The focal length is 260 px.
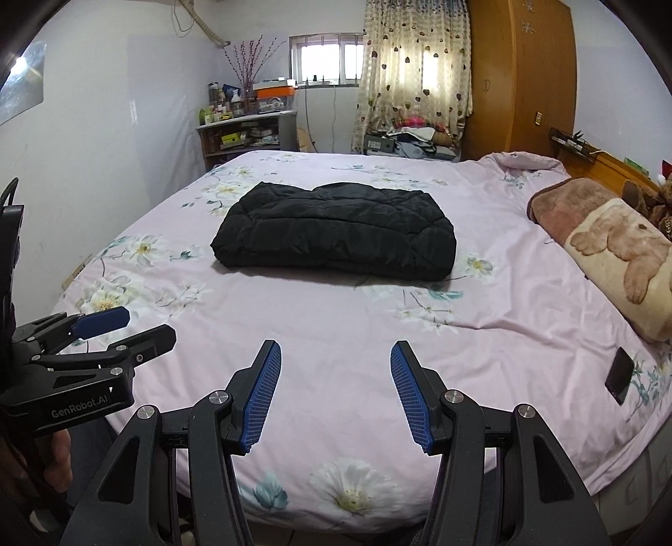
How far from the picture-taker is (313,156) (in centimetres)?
125.1

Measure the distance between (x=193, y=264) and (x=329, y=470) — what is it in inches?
19.29

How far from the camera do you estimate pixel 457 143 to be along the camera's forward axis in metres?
1.767

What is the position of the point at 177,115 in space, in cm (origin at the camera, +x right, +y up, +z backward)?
(-113.3, 119.8, -131.3)

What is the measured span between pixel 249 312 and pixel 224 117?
1966mm

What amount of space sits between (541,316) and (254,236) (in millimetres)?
610

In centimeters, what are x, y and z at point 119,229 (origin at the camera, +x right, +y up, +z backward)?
(-123.5, 30.1, -107.6)

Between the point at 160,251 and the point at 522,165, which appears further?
the point at 522,165

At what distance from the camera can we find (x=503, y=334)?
37.9 cm

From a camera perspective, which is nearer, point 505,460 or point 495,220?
point 505,460

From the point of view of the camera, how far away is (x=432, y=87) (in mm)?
1565

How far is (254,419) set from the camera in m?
0.075

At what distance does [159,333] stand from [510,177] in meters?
1.498

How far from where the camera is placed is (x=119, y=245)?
0.515 metres

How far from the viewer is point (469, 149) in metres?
1.688

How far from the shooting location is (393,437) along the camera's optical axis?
267 millimetres

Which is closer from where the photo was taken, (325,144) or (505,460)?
(505,460)

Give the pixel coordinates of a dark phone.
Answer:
(620, 375)
